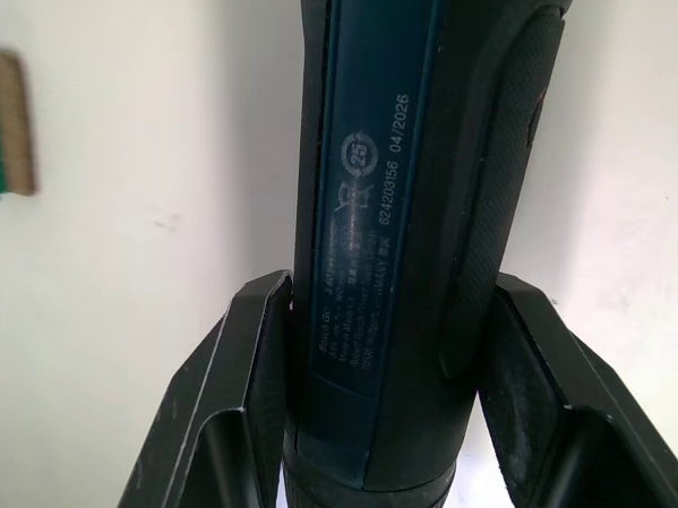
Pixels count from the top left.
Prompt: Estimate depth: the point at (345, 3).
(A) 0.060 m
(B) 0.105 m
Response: (A) 0.060 m

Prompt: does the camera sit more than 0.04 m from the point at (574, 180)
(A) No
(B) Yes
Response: (B) Yes

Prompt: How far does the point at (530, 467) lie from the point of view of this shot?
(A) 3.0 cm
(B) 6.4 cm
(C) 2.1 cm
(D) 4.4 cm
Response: (B) 6.4 cm

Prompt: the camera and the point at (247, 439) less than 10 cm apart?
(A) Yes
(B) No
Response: (A) Yes

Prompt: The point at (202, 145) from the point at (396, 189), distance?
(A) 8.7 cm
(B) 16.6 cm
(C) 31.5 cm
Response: (A) 8.7 cm

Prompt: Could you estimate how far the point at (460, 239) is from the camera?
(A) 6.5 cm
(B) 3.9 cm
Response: (A) 6.5 cm

